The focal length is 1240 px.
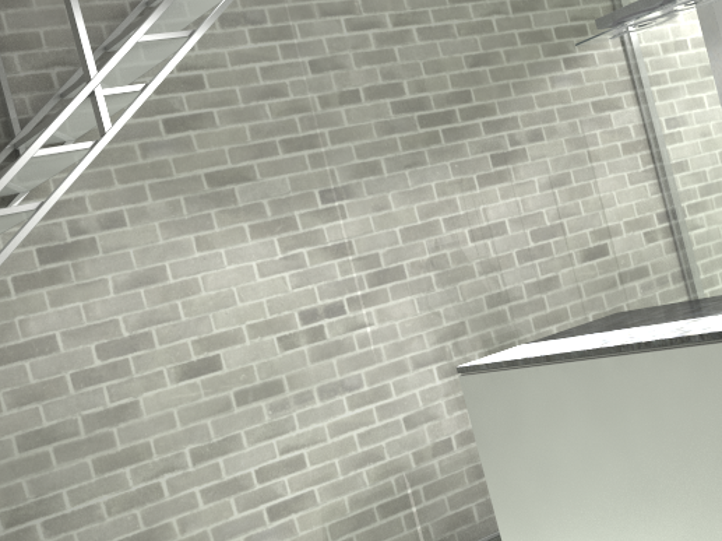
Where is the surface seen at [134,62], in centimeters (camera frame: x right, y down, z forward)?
(-86, -79, 480)

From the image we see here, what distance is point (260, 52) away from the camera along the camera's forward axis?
5766 mm

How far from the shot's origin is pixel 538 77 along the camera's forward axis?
6.67 m

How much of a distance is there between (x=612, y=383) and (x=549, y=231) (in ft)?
8.47

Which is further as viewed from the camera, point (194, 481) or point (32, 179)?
point (194, 481)

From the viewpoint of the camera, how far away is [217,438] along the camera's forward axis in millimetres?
5374

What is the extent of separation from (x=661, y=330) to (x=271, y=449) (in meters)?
2.09

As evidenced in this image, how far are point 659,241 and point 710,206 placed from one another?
365 millimetres

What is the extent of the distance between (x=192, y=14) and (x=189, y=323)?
130 centimetres

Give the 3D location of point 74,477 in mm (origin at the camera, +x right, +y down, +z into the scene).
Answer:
(-1137, 825, 5026)

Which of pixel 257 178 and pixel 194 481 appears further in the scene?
pixel 257 178

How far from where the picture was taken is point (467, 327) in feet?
20.2

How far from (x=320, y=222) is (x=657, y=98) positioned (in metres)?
2.31

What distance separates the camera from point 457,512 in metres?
5.98

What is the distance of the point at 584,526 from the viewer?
4.31 meters

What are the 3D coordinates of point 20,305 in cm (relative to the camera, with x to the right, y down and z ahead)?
(-135, 14, 502)

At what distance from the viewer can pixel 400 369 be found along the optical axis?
5.92 m

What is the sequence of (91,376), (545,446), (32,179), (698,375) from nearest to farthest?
(698,375)
(545,446)
(32,179)
(91,376)

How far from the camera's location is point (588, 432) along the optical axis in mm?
4193

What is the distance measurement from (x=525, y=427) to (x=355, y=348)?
149cm

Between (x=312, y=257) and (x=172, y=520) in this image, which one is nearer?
(x=172, y=520)

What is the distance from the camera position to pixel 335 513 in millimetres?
5626

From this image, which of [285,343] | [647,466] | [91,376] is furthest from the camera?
[285,343]
